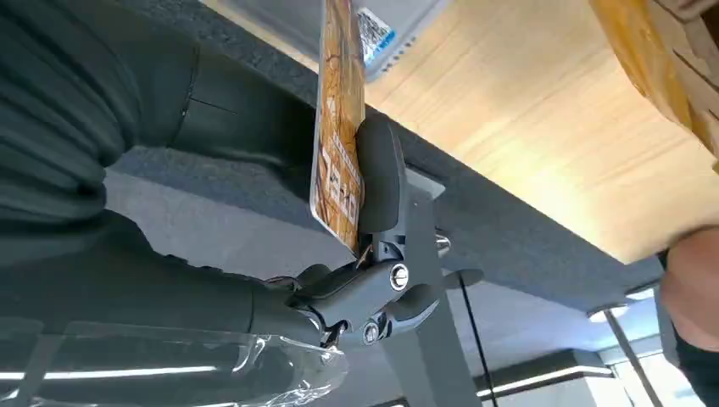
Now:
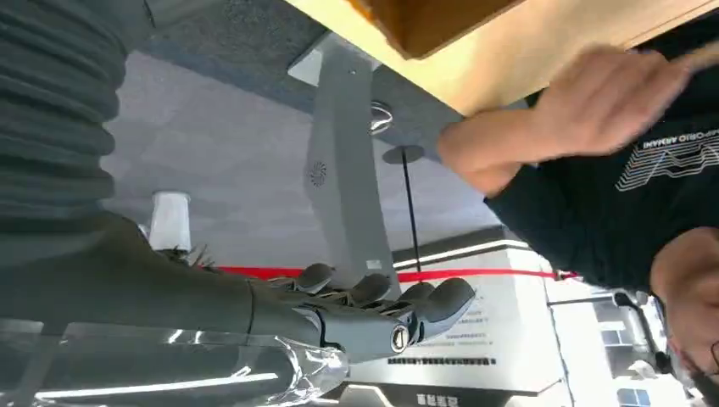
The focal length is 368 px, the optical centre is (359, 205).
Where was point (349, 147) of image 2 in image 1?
[421, 280]
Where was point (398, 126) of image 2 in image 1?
[456, 250]
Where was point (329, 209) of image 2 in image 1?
[407, 353]
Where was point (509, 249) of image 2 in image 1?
[588, 377]
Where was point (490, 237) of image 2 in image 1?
[561, 364]
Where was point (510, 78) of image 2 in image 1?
[687, 217]
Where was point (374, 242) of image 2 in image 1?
[463, 392]
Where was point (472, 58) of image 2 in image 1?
[651, 202]
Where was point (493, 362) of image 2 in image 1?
out of view
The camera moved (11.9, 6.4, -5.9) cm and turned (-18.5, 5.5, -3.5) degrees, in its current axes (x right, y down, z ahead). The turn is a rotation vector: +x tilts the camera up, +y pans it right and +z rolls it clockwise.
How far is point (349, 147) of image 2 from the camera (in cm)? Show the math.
In image 1: (421, 280)
Lens distortion: small
With the camera's turn undone = (421, 280) rotated by (18.5, -5.5, 3.5) degrees = (383, 162)
Shift in x = 383 − 349 = 34 px
Pixels from centre = 383 − 359 = 24 px
Depth = (focal length × move right − pixels from centre × move ahead) ÷ shift = (368 × 11.9 − 24 × (-5.9)) ÷ 34 = (4379.2 − (-141.6)) ÷ 34 = 4520.8 ÷ 34 = 133.0 cm
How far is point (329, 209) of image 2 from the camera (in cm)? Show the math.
In image 1: (407, 353)
Lens distortion: small
With the camera's turn undone = (407, 353) rotated by (18.5, -5.5, 3.5) degrees = (364, 228)
Shift in x = 364 − 329 = 35 px
Pixels from centre = 364 − 359 = 5 px
Depth = (focal length × move right − pixels from centre × move ahead) ÷ shift = (368 × 11.9 − 5 × (-5.9)) ÷ 35 = (4379.2 − (-29.5)) ÷ 35 = 4408.7 ÷ 35 = 126.0 cm
